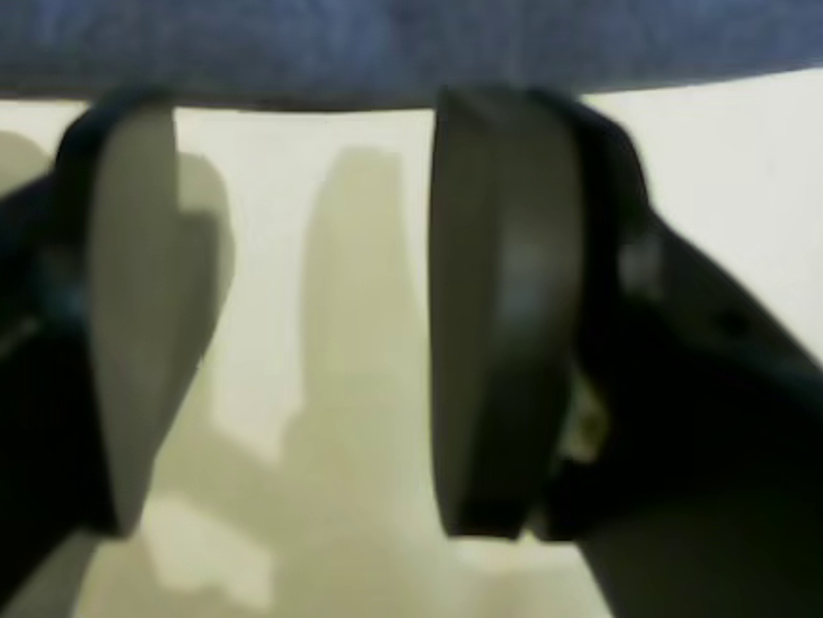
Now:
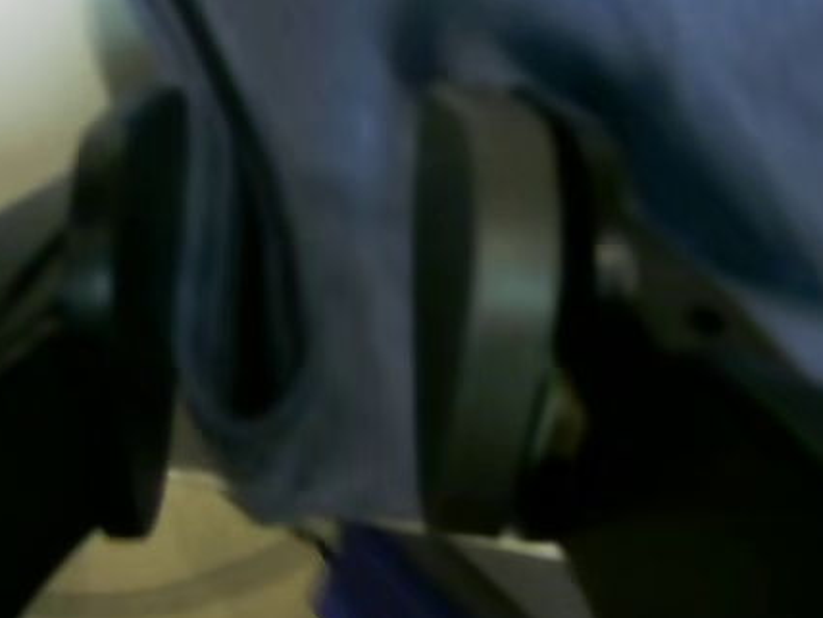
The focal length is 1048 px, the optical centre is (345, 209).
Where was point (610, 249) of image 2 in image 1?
on the gripper
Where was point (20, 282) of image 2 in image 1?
on the gripper
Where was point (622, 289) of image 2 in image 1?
on the gripper
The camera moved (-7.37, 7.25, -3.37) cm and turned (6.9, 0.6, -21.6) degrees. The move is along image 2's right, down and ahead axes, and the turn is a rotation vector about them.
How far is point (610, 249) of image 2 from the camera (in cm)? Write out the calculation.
Same point in image 1: it moves with the camera, so can't triangulate
Depth by eye: about 8.7 cm
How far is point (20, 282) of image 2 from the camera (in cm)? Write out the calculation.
Same point in image 1: it moves with the camera, so can't triangulate
Depth by eye: about 8.8 cm
